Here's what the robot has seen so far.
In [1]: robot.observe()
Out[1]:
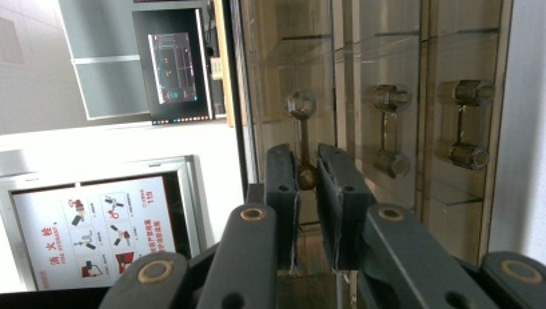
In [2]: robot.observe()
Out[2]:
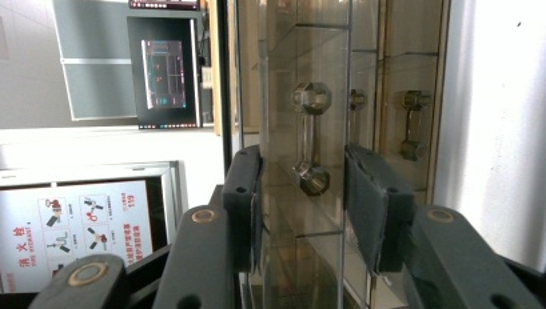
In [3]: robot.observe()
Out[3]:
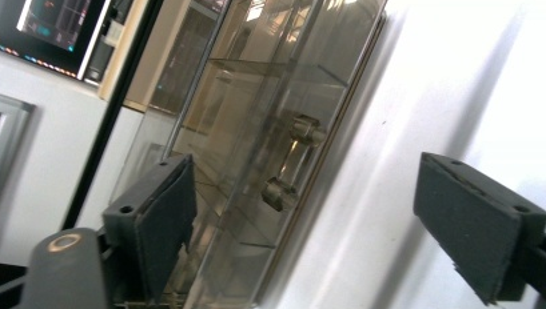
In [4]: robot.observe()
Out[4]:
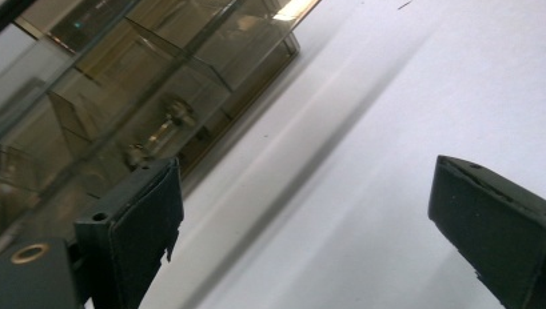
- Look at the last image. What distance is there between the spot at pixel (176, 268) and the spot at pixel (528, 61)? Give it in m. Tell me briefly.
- 0.23 meters or so.
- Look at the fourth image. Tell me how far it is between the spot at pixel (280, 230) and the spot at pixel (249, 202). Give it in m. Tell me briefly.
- Estimated: 0.03 meters.
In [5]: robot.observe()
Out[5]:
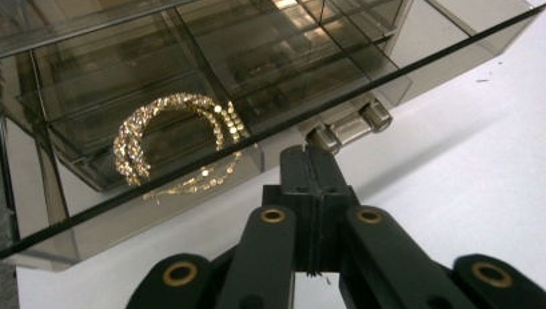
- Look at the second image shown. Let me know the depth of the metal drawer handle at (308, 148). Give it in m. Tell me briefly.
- Looks like 0.10 meters.
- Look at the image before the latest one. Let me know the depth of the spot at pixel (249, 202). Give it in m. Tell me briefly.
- That's 0.18 meters.
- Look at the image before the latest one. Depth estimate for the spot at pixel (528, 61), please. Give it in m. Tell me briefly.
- Depth: 0.15 meters.
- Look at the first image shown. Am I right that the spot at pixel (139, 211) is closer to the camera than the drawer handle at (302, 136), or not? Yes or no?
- no
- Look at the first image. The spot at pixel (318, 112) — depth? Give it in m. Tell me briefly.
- The spot at pixel (318, 112) sits about 0.09 meters away.
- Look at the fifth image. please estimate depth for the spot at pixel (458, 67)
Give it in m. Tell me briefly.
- Somewhere near 0.14 meters.
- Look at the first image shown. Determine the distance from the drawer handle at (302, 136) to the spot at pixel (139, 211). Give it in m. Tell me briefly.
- Straight line: 1.38 meters.
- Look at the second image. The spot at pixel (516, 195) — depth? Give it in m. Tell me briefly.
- Around 0.11 meters.
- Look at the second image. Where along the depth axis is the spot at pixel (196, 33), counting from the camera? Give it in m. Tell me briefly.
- That's 1.55 meters.
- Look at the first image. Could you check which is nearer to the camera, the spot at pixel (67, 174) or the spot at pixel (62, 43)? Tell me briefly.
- The spot at pixel (67, 174), I think.
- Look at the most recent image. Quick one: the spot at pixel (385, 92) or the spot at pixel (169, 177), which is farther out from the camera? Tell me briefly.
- It's the spot at pixel (385, 92).
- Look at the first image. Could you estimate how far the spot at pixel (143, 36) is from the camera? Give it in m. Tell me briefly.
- Roughly 1.52 meters.
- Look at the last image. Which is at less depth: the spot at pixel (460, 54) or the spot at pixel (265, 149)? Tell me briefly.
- The spot at pixel (265, 149), I think.
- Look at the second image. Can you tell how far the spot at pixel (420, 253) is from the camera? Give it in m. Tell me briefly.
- Around 0.07 meters.
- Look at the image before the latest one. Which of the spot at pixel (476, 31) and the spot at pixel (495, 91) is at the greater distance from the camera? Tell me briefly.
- The farther one is the spot at pixel (476, 31).
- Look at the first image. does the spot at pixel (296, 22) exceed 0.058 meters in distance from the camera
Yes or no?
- yes
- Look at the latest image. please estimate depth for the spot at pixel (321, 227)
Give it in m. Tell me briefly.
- About 0.08 meters from the camera.
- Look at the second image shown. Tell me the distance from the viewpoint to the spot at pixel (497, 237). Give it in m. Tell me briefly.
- I'd say 0.12 meters.
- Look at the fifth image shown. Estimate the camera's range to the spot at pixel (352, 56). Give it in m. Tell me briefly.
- About 0.21 meters.
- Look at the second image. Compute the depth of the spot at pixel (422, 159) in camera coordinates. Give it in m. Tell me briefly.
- Roughly 0.15 meters.
